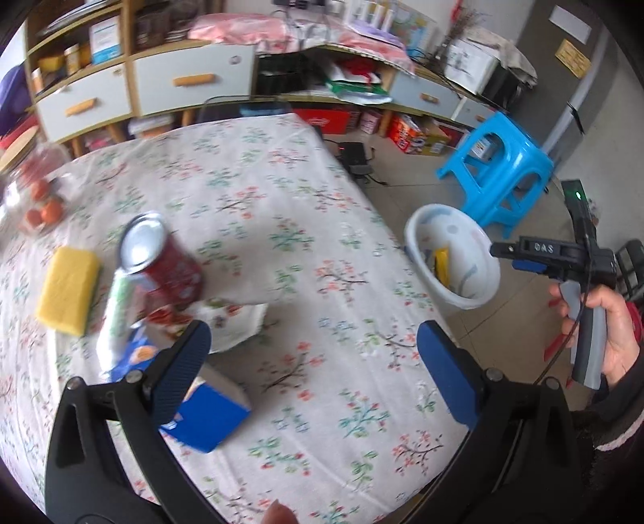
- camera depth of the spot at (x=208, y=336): 10.0 cm
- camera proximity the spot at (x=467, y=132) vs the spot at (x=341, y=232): The spot at (x=341, y=232)
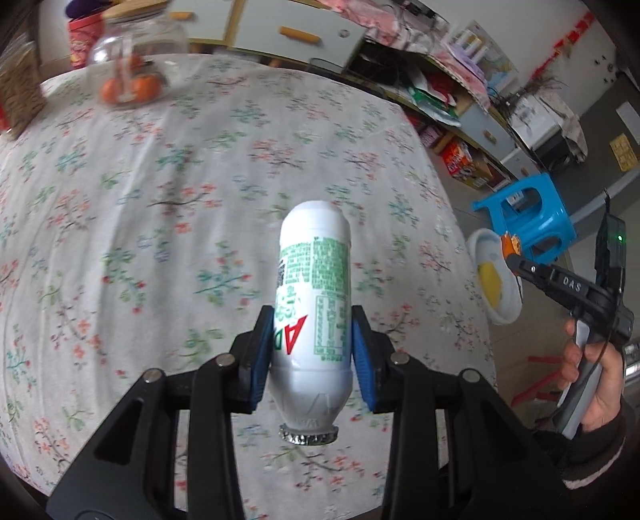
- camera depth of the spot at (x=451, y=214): 32.4 cm
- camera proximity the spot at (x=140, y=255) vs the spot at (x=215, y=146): The spot at (x=140, y=255)
